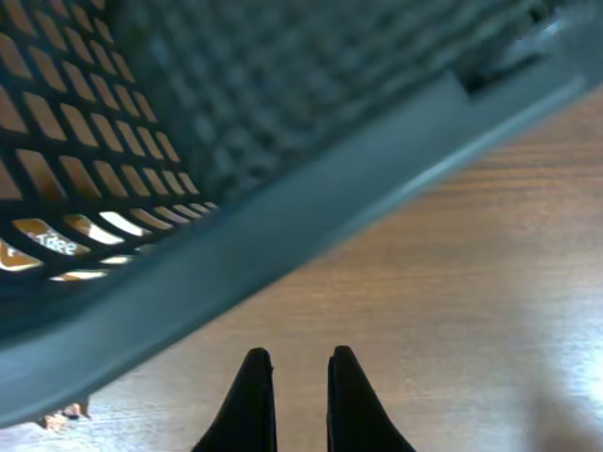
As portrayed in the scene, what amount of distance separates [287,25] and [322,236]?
300 millimetres

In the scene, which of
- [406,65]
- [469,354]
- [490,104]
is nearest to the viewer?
[490,104]

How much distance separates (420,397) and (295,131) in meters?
0.246

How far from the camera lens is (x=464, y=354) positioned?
0.337 m

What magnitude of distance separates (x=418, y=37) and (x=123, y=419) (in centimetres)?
41.4

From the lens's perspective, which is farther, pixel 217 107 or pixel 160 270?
pixel 217 107

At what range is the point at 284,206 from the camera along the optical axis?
0.074 m

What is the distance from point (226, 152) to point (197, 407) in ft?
0.738

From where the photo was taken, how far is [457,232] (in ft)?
1.110

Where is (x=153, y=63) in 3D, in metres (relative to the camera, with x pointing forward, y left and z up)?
(0.330, 0.117, 0.130)

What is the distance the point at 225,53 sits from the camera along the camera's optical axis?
331mm

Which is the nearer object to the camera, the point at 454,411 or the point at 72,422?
the point at 454,411

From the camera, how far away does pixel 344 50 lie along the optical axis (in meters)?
0.320

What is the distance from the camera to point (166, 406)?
1.209 feet

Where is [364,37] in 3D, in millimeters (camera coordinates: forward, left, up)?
(318, -50, 149)

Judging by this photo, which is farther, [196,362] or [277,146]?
[196,362]

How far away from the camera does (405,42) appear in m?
0.315

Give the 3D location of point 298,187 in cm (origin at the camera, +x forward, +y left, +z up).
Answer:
(7.3, 0.0, 0.7)

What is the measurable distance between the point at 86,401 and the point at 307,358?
20.7 centimetres

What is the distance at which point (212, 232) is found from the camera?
7.5cm

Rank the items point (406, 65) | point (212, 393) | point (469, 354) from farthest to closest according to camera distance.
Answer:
point (212, 393), point (469, 354), point (406, 65)

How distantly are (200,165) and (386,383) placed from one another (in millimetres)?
240

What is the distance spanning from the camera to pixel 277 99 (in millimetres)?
327
